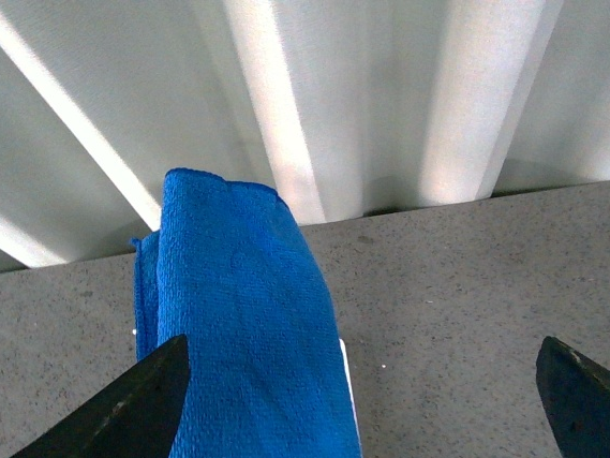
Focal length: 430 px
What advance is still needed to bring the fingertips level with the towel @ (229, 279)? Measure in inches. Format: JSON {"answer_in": 4.6}
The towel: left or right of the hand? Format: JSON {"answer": "left"}
